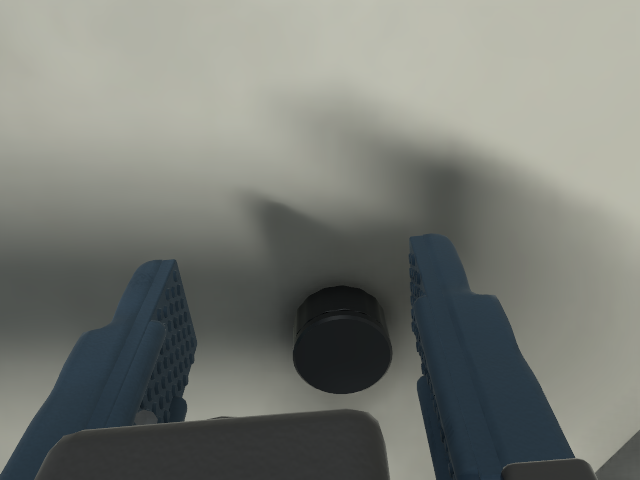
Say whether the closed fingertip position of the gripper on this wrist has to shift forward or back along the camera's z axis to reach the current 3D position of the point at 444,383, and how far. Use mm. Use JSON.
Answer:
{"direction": "back", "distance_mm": 55}

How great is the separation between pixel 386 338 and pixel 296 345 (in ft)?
0.113

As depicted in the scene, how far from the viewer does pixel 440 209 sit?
225 mm

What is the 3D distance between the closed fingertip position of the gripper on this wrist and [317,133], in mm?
74

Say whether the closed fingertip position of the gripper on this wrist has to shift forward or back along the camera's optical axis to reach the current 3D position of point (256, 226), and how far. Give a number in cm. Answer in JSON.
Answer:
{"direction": "forward", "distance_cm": 6.9}

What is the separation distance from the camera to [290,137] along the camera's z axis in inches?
8.29

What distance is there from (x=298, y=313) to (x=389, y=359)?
4.1 centimetres

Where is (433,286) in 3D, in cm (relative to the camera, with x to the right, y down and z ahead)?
(2.5, 1.0, 12.8)

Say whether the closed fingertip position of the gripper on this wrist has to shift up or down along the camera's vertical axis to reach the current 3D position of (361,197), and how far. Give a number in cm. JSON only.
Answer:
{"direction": "up", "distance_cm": 3.0}

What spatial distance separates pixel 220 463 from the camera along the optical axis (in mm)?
50

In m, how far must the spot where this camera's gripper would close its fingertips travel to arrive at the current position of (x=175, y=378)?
0.038

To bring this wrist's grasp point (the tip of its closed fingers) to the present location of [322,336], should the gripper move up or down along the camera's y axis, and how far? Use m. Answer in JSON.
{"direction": "down", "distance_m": 0.023}

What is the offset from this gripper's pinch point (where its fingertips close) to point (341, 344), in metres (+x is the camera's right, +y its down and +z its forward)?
(0.014, 0.026, 0.069)

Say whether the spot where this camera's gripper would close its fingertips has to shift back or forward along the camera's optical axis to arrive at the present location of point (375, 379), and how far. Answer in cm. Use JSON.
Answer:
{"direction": "forward", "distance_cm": 7.8}

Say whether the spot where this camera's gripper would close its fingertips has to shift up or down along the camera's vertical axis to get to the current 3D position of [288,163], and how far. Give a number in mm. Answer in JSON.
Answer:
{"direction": "up", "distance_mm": 42}

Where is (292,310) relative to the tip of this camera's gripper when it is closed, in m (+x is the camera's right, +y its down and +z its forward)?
(-0.006, 0.015, 0.088)

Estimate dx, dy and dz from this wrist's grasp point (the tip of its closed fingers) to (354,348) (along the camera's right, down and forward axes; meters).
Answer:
(0.019, 0.028, 0.070)

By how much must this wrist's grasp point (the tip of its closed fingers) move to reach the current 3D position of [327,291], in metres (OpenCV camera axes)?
(0.009, 0.007, 0.080)

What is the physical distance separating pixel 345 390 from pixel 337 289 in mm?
41

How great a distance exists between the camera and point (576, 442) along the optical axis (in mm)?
285
